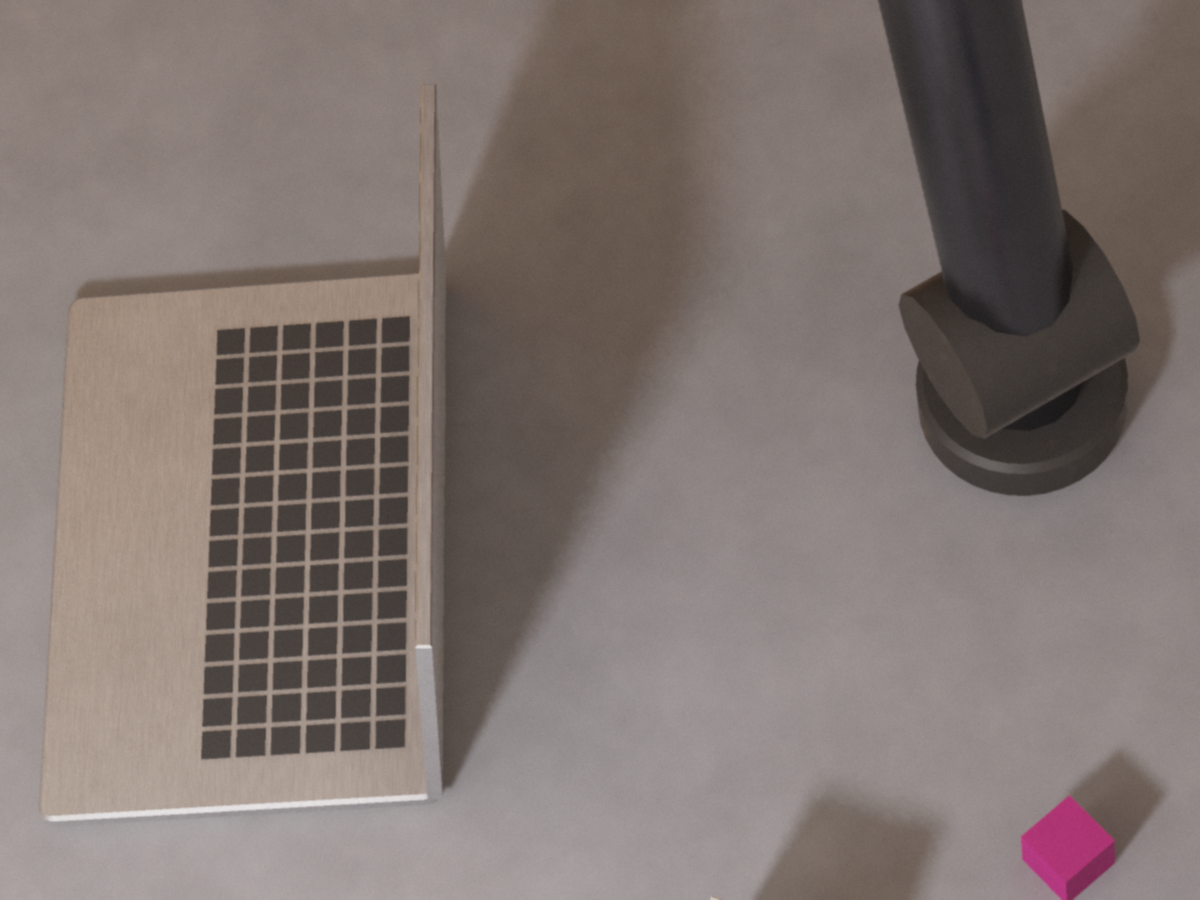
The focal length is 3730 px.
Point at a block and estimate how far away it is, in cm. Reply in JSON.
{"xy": [1068, 849], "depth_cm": 190.0}
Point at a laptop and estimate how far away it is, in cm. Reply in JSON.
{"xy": [252, 546], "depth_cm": 206.0}
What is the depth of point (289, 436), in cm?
208.8
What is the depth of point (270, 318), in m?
2.125
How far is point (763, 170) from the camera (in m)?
2.143
